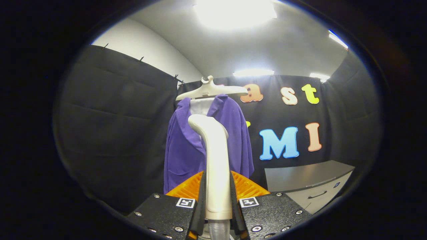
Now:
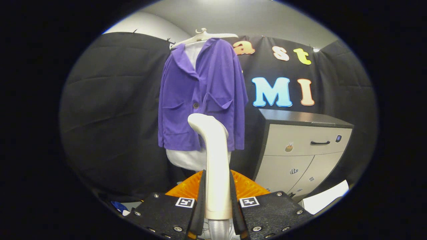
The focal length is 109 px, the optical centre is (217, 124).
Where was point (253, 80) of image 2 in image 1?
[260, 132]
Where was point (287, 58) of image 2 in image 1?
[295, 101]
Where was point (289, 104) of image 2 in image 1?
[296, 154]
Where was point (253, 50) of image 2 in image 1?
[261, 96]
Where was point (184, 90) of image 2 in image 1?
[189, 160]
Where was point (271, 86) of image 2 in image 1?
[279, 139]
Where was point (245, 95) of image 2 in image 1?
[251, 166]
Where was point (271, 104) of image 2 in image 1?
[277, 156]
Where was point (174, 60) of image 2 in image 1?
[178, 125]
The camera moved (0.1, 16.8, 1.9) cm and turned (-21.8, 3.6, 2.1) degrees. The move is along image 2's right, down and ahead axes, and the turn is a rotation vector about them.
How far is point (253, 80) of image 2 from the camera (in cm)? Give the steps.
In image 1: (260, 132)
Lens distortion: too large to triangulate
Depth ≈ 86.1 cm
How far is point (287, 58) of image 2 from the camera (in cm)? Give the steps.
In image 1: (295, 101)
Lens distortion: too large to triangulate
Depth ≈ 71.7 cm
